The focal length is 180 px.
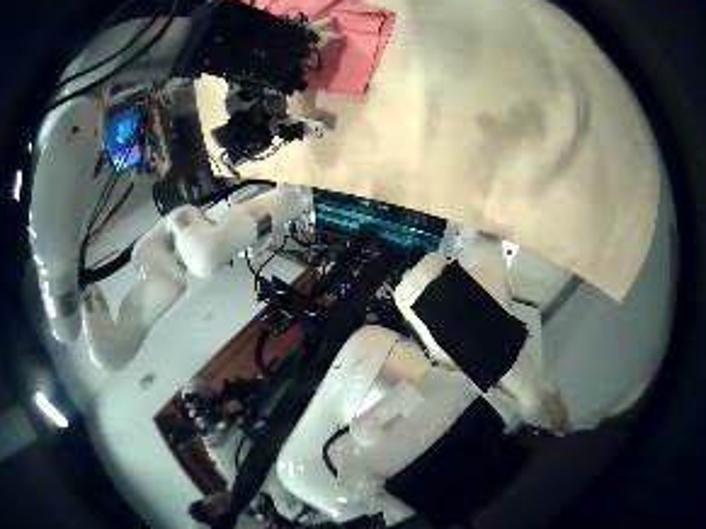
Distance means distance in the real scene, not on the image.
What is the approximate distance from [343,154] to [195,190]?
2.401 meters

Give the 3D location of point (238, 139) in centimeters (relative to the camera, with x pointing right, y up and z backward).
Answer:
(-14.9, 16.6, -18.3)

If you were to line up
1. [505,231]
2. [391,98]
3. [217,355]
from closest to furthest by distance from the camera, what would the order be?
[391,98] < [505,231] < [217,355]

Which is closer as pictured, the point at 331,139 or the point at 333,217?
the point at 331,139

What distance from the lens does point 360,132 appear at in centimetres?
25.2

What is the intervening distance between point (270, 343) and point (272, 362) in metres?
0.892

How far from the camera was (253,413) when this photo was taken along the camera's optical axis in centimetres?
47.4

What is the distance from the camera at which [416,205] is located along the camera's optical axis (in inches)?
11.25

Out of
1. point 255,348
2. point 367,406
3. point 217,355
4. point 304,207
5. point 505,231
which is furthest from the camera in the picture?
point 217,355

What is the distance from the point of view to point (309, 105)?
0.833 ft

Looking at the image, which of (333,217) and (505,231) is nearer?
(505,231)

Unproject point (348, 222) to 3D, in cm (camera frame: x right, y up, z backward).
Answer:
(-1.2, 10.6, -45.0)

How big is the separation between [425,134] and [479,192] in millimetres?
111

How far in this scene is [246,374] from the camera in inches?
43.71

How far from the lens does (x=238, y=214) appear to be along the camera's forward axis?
0.335 metres

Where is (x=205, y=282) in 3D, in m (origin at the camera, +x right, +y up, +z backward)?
(-1.756, -0.236, -1.779)

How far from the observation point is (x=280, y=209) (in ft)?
1.318

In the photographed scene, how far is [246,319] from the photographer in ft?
5.013

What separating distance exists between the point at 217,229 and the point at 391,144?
13.86 inches

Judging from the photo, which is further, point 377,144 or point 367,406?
point 377,144

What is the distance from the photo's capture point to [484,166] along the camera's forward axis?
0.195m

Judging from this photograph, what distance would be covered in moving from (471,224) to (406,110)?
0.194m

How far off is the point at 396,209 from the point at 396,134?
155 mm
